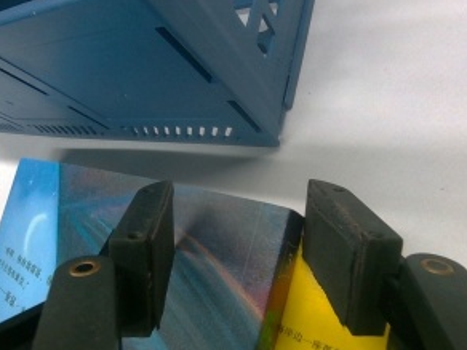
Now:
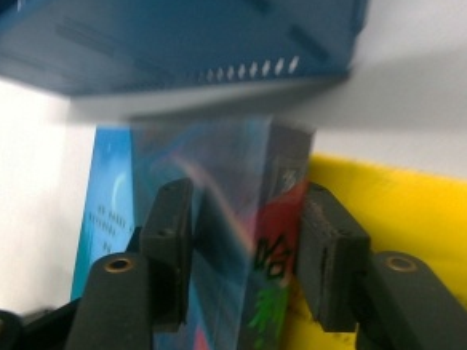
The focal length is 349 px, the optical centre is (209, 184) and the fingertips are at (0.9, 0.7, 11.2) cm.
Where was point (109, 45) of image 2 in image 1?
[41, 88]
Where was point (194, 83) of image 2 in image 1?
[129, 137]
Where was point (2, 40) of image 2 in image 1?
out of view
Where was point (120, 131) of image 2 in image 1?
[47, 166]
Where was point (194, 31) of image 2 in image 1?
[135, 88]
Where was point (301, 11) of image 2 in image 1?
[239, 89]
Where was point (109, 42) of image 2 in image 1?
[42, 85]
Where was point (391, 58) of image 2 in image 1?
[314, 139]
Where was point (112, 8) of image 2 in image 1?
[52, 53]
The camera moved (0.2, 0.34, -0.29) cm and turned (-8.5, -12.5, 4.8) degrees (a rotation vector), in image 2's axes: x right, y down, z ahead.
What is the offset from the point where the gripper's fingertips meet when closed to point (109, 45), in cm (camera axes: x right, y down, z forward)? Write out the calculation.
Match in image 1: (41, 88)
Lens distortion: small
With the camera's turn undone = (41, 88) rotated by (8.5, 12.5, -4.8) degrees = (112, 51)
Disparity in y = 51 - 45 = 6 px, too small to triangulate
Depth: about 14.3 cm
Right of the camera = (x - centre x) * depth / focal length = (109 - 209) * 14.3 / 349 = -4.1 cm
Down from the camera = (y - centre y) * depth / focal length = (45 - 184) * 14.3 / 349 = -5.7 cm
From the fingertips = (right, down, depth) - fingertips = (-4.1, -5.7, 14.3) - (0.9, 0.7, 11.2) = (-5.0, -6.4, 3.1) cm
Between the fingers? no
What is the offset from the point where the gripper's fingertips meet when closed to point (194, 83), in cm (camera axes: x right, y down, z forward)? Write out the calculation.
Match in image 1: (129, 137)
Lens distortion: small
With the camera's turn undone = (129, 137) rotated by (8.5, 12.5, -4.8) degrees = (200, 89)
Disparity in x = 200 - 194 = 6 px, too small to triangulate
Depth: about 18.0 cm
Right of the camera = (x - centre x) * depth / focal length = (194 - 209) * 18.0 / 349 = -0.8 cm
Down from the camera = (y - centre y) * depth / focal length = (83 - 184) * 18.0 / 349 = -5.2 cm
From the fingertips = (right, down, depth) - fingertips = (-0.8, -5.2, 18.0) - (0.9, 0.7, 11.2) = (-1.7, -5.9, 6.8) cm
Between the fingers? no
